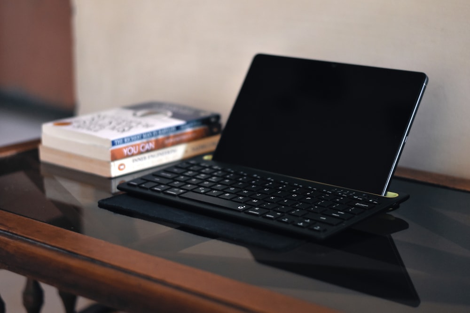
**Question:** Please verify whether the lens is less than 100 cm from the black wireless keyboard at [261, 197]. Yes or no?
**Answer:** yes

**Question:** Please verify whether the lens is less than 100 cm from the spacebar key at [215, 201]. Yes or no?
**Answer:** yes

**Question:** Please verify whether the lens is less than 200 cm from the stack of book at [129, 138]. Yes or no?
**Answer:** yes

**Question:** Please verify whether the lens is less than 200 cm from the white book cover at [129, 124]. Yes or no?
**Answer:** yes

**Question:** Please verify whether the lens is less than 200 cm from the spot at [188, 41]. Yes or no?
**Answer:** yes

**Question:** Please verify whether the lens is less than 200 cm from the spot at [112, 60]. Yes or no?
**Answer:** yes

